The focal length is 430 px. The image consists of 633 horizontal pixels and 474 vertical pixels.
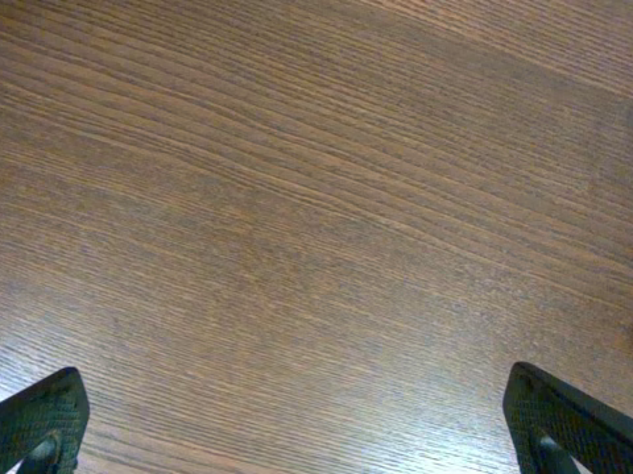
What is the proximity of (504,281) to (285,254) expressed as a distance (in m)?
0.116

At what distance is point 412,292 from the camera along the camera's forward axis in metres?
0.226

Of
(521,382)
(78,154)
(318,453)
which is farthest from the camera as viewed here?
(318,453)

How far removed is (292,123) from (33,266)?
0.152 meters

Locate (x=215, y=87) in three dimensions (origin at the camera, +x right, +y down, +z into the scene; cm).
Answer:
(-5.1, -7.5, 21.2)

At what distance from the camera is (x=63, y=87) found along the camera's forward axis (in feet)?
0.680

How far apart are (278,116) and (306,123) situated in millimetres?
14

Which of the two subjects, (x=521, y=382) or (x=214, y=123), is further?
(x=214, y=123)

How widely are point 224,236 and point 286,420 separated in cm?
10.4

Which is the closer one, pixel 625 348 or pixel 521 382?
pixel 521 382

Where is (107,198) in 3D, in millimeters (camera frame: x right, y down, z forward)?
(-106, -20, 213)

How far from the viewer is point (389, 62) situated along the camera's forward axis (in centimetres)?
21.7

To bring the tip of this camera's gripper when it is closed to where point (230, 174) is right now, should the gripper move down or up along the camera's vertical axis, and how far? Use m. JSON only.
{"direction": "up", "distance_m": 0.066}

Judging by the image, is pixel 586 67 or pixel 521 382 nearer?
pixel 521 382

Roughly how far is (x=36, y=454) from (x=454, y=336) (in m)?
0.197

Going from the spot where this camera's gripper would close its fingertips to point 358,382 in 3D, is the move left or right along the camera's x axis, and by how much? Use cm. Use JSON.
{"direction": "right", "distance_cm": 2.7}

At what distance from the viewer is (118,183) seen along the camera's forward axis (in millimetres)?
212

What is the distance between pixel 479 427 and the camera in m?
0.235

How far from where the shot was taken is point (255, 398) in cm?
22.6

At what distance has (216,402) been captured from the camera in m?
0.225

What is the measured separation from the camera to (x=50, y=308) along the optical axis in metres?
0.215

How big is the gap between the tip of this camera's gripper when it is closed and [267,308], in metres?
0.129

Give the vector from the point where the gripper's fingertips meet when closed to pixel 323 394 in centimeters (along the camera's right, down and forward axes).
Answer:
(0.8, 5.0, 13.3)

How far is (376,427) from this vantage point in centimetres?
23.1

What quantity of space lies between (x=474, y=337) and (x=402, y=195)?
0.280 feet

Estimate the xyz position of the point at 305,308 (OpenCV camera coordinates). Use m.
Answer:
(-0.006, 0.037, 0.223)

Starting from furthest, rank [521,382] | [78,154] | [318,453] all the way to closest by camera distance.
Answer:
[318,453] → [78,154] → [521,382]
